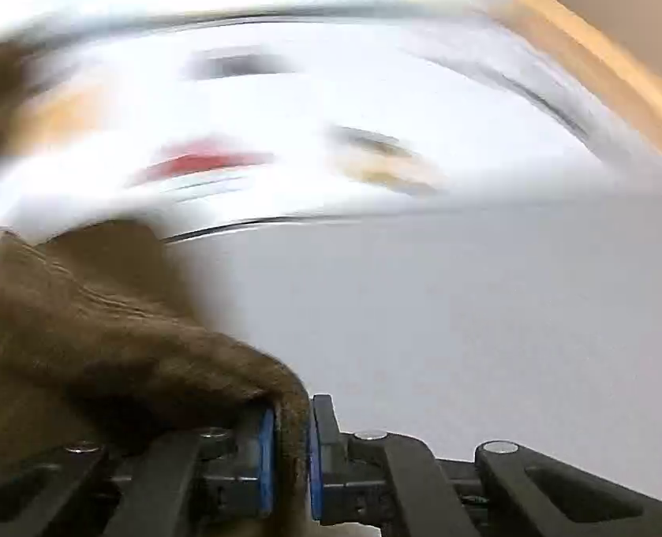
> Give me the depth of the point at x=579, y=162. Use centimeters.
47.8 cm
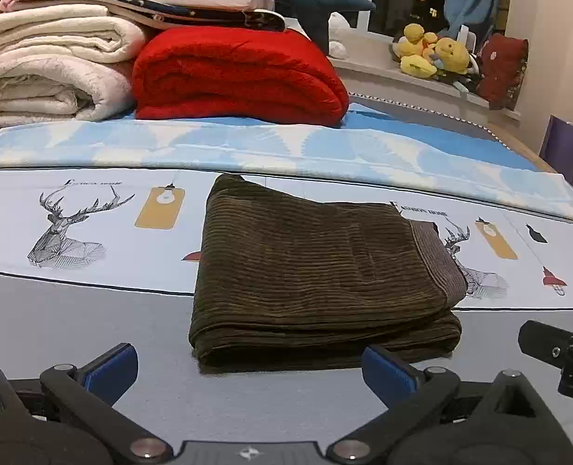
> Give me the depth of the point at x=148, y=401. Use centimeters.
26.6 cm
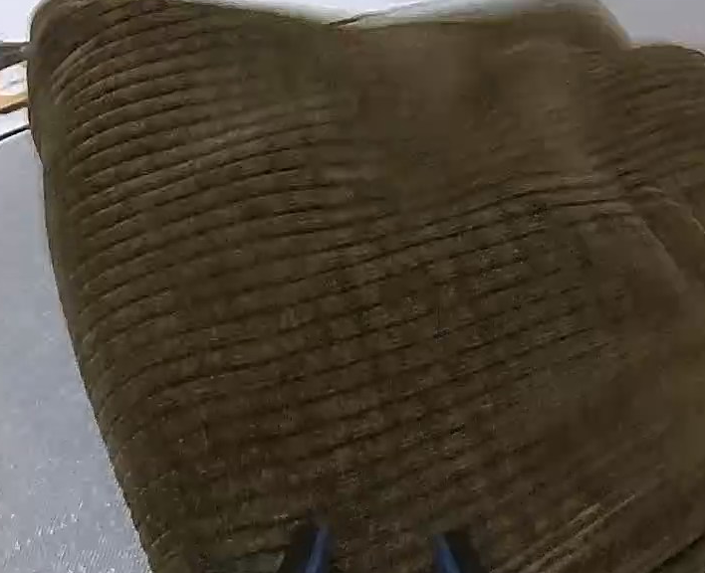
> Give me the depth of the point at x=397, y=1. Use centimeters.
40.1 cm
